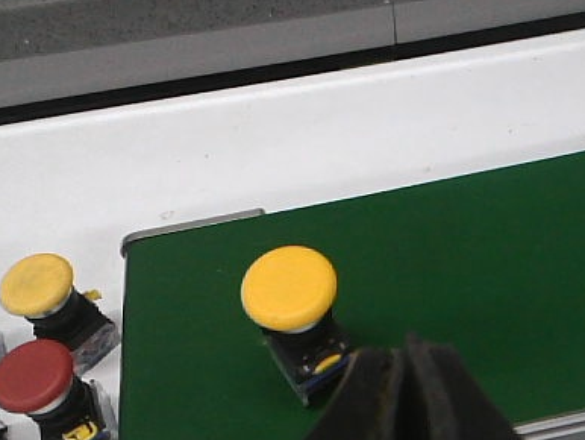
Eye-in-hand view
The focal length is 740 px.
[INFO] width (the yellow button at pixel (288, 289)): 0.038 m
